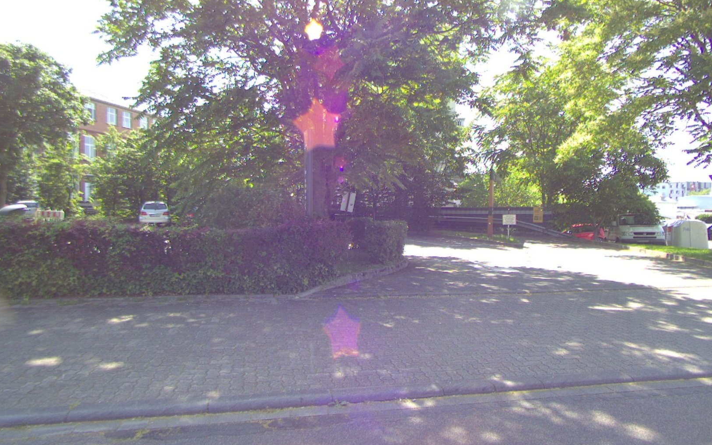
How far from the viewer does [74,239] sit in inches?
241

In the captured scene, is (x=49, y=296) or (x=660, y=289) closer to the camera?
(x=49, y=296)

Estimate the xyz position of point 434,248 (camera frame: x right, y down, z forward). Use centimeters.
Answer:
(286, 93, 1583)

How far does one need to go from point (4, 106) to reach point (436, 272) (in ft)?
68.4

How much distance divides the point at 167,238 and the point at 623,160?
80.6 feet

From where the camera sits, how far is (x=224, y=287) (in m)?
6.72

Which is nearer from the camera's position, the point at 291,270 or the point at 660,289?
the point at 291,270

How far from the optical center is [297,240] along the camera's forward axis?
275 inches

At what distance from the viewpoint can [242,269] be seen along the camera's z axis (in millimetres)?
6763

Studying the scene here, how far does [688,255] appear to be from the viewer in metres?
13.2

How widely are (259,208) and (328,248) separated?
1.38 metres

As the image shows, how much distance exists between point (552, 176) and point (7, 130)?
25.9 metres

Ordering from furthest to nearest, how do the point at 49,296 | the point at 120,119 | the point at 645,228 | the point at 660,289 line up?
the point at 120,119
the point at 645,228
the point at 660,289
the point at 49,296

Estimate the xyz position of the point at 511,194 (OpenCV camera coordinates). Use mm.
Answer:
(11267, -1950, 31386)

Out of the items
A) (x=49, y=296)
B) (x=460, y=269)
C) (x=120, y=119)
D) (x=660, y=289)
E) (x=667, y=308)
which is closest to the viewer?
(x=49, y=296)

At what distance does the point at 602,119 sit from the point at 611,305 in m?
11.0

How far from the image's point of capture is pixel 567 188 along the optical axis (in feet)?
83.2

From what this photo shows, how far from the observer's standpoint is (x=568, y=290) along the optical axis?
8.05 m

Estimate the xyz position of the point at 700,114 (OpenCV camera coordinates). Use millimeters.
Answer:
(11612, -3487, 14740)

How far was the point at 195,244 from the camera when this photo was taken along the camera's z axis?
6.59 meters

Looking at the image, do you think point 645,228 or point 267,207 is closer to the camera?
point 267,207

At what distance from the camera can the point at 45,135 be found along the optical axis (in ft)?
61.9

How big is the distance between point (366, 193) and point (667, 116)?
47.7ft
